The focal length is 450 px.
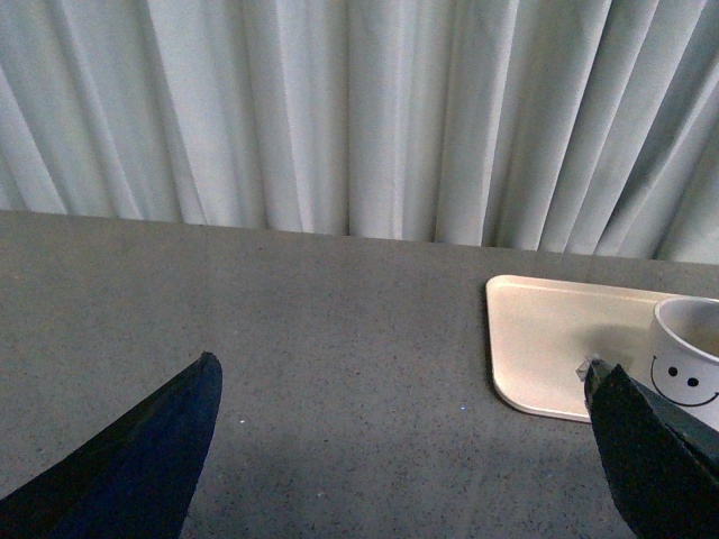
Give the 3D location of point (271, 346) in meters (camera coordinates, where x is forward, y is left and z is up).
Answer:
(0.464, 0.091, -0.073)

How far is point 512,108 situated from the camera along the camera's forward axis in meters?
0.573

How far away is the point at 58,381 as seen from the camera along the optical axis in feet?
1.360

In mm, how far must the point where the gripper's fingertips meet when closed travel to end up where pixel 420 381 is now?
334

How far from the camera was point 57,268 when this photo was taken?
1.955ft

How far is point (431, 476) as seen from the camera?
33.6 centimetres

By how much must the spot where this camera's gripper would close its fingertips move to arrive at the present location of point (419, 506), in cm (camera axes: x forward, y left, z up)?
(21.3, -3.4, -14.2)

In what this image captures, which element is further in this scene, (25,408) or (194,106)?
(194,106)

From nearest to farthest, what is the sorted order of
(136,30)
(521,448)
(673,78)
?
(521,448), (673,78), (136,30)

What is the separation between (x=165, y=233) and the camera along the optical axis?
0.703 metres

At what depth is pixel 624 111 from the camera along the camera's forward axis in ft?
1.728

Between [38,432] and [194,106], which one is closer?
[38,432]

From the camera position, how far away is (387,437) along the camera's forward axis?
366 millimetres

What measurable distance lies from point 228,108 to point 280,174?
116 mm

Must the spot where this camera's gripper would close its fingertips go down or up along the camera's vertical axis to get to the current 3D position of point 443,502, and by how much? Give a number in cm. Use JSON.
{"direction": "down", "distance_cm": 14.0}

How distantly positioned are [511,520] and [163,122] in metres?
0.619

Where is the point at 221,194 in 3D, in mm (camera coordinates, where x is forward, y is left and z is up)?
(693, 212, 126)

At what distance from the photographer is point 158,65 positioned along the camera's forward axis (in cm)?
56.1

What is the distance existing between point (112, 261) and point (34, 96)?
0.264 m

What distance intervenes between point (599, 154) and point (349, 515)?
0.509 meters

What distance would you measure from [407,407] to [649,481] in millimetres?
326

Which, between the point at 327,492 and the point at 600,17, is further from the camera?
the point at 600,17

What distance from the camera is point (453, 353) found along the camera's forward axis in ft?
1.510

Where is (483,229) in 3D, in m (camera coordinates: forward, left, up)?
(0.683, -0.190, 0.071)

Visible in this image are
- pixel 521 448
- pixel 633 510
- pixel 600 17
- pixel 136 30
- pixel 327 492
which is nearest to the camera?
pixel 633 510

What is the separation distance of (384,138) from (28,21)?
0.483m

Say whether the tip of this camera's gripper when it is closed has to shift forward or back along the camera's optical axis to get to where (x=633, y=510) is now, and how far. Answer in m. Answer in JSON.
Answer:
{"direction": "back", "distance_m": 0.019}
